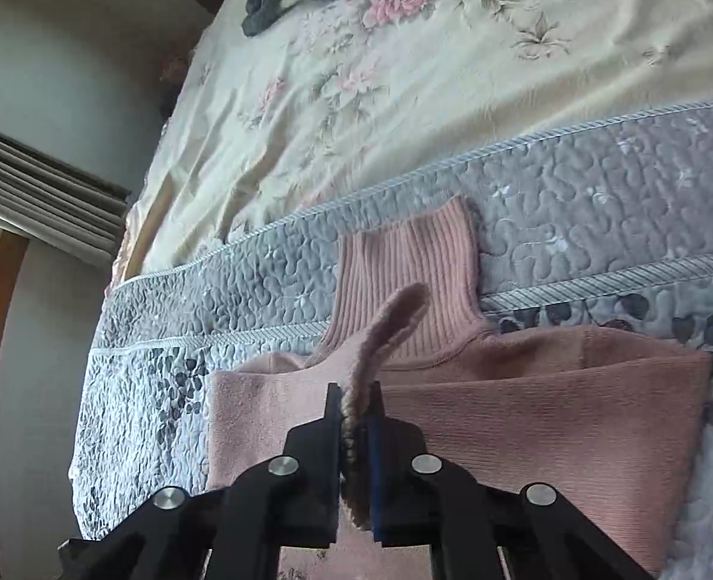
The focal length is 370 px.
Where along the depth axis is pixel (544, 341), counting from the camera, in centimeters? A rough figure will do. Roughly 25 centimeters.
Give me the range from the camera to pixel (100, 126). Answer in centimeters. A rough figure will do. It's 127 centimeters away.
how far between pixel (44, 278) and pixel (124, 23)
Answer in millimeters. Approximately 1387 millimeters.
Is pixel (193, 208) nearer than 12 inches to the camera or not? no
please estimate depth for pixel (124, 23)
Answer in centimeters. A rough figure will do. 129 centimeters from the camera.
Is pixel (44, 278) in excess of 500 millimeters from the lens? yes
